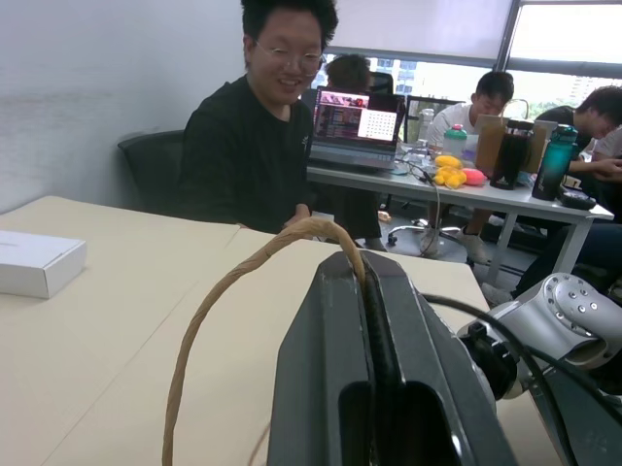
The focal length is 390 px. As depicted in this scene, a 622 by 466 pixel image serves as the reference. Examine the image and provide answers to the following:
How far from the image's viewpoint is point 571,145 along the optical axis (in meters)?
1.085

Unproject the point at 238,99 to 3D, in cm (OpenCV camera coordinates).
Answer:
(-16.7, -31.6, 89.3)

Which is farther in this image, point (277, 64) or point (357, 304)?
point (277, 64)

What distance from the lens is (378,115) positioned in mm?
1386

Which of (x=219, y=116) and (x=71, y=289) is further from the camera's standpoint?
(x=219, y=116)

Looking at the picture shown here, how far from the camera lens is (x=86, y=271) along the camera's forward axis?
21.41 inches

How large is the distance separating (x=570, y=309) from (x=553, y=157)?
1014 millimetres

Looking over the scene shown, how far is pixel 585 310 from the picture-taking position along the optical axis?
0.923 feet

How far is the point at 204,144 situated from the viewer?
864 millimetres

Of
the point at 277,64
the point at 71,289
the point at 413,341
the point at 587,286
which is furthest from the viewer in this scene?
the point at 277,64

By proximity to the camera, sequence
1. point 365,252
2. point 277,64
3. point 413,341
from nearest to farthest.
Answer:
point 413,341, point 365,252, point 277,64

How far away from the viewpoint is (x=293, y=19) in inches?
31.83

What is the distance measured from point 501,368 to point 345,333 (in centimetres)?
24.9

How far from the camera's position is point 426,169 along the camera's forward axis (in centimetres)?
136.8

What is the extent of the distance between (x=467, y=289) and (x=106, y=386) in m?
0.541

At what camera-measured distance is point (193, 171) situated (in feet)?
2.849

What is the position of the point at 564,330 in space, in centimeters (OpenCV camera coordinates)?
(18.6, 7.1, 27.9)

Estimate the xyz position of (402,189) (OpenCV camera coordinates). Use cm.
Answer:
(29.6, -14.5, 123.4)

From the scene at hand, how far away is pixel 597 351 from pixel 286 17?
2.634ft

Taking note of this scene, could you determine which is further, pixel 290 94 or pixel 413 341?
pixel 290 94

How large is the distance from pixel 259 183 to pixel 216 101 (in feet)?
0.702

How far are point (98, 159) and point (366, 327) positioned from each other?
3.592ft

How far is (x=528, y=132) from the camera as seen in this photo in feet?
3.995
